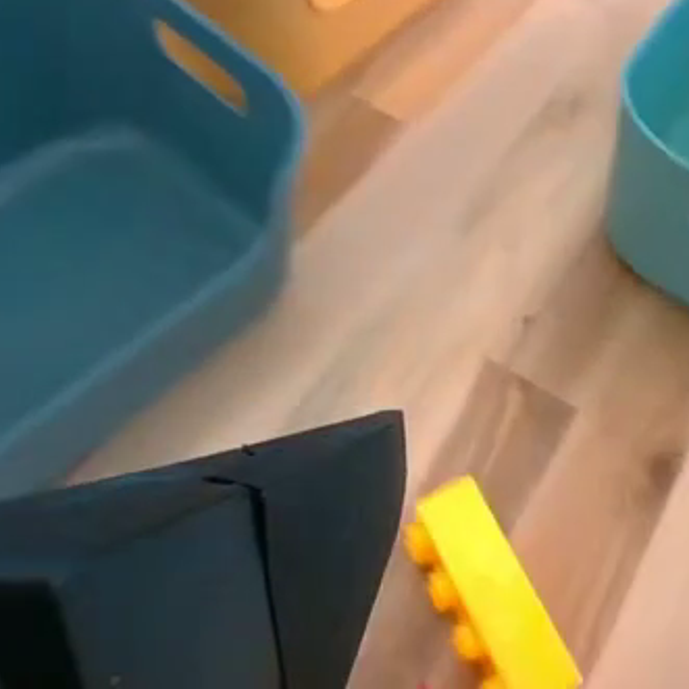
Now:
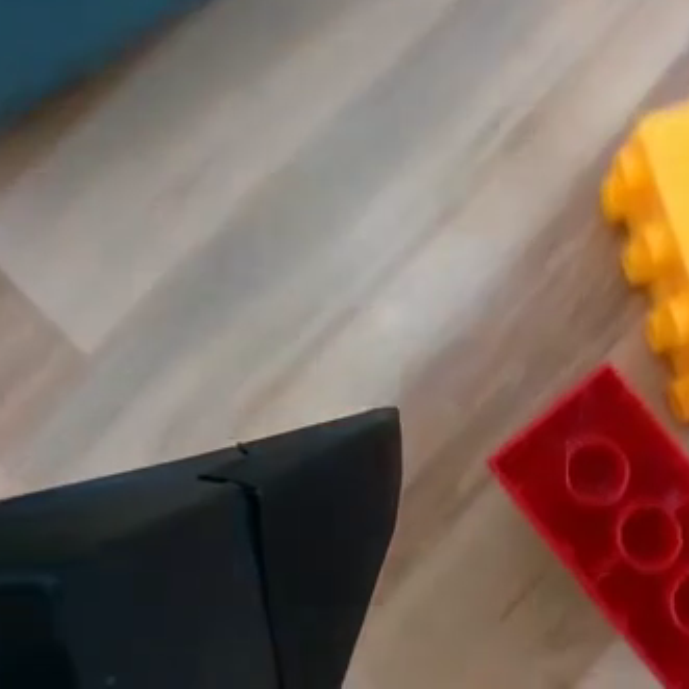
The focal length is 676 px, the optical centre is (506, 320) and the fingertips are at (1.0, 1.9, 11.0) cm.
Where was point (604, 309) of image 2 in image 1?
[420, 638]
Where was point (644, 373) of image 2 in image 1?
[461, 681]
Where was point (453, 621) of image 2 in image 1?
out of view
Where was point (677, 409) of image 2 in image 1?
out of view
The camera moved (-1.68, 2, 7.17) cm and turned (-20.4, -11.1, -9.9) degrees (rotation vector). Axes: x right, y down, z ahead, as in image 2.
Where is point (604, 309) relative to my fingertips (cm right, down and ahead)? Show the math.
Same point in image 1: (420, 638)
Lens distortion: small
With the camera's turn undone = (420, 638) rotated by (20.4, 11.1, 9.9) degrees = (526, 369)
Shift in x = 526 - 604 = -78 px
Pixels from centre = 526 - 506 = 20 px
Depth = (focal length * move right - pixels from centre * move ahead) / shift = (676 * (-1.68) - 20 * 7.17) / (-78) = (-1135.68 - 143.4) / (-78) = -1279.08 / (-78) = 16.4 cm
Right of the camera = (x - centre x) * depth / focal length = (604 - 506) * 16.4 / 676 = 2.4 cm
Down from the camera = (y - centre y) * depth / focal length = (309 - 320) * 16.4 / 676 = -0.3 cm
From the fingertips = (right, down, depth) - fingertips = (2.4, -0.3, 16.4) - (1.0, 1.9, 11.0) = (1.4, -2.2, 5.4) cm
Between the fingers? no
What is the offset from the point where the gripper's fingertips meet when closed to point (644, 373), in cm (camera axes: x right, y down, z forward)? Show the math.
Same point in image 1: (461, 681)
Lens distortion: small
With the camera's turn undone = (461, 681) rotated by (20.4, 11.1, 9.9) degrees = (556, 411)
Shift in x = 556 - 644 = -88 px
Pixels from centre = 556 - 506 = 50 px
Depth = (focal length * move right - pixels from centre * move ahead) / shift = (676 * (-1.68) - 50 * 7.17) / (-88) = (-1135.68 - 358.5) / (-88) = -1494.18 / (-88) = 17.0 cm
Right of the camera = (x - centre x) * depth / focal length = (644 - 506) * 17.0 / 676 = 3.5 cm
Down from the camera = (y - centre y) * depth / focal length = (373 - 320) * 17.0 / 676 = 1.3 cm
From the fingertips = (right, down, depth) - fingertips = (3.5, 1.3, 17.0) - (1.0, 1.9, 11.0) = (2.5, -0.6, 6.0) cm
Between the fingers? no
